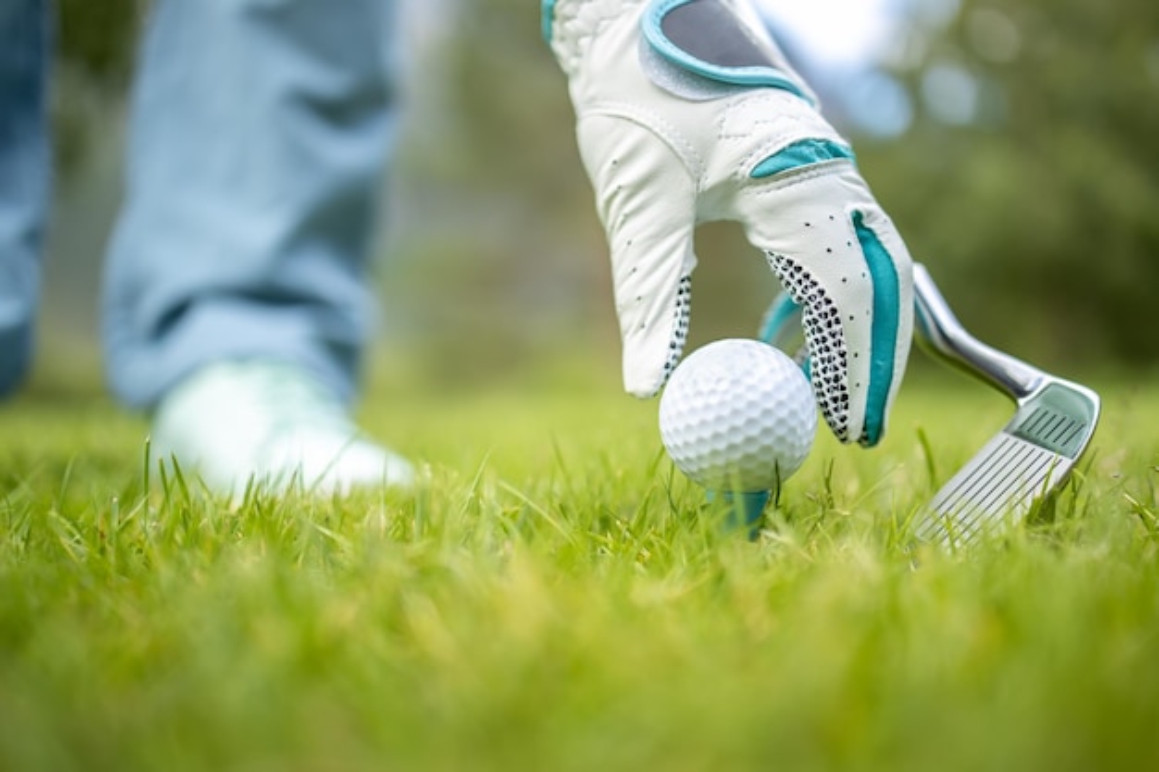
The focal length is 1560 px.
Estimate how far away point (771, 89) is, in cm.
43.0
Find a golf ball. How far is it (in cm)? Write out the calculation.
Position in the image: (737, 415)
Edge pixels: (660, 400), (815, 432)
Apparent size = sqrt((815 - 660)^2 + (432 - 400)^2) = 158 px
True size: about 4.3 cm
Depth = focal length * true size / apparent size = 1560 * 4.3 / 158 = 42.5 cm
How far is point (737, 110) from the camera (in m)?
0.427
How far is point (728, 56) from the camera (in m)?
0.430
